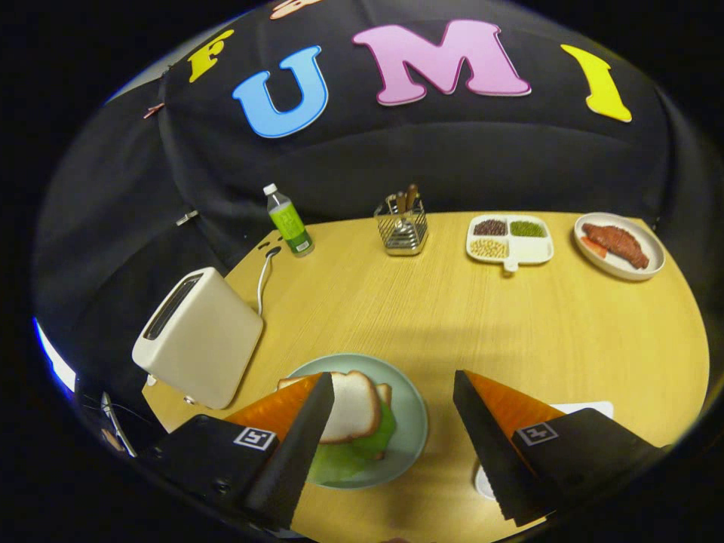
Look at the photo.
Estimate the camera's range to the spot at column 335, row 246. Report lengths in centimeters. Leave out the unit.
64.7
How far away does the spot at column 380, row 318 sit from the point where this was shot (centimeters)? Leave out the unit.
38.5
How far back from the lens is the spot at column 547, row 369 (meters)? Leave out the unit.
0.209
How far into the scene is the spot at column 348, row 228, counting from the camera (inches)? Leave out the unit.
28.4
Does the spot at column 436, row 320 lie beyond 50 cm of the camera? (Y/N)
N
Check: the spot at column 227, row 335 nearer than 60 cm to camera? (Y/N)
Y
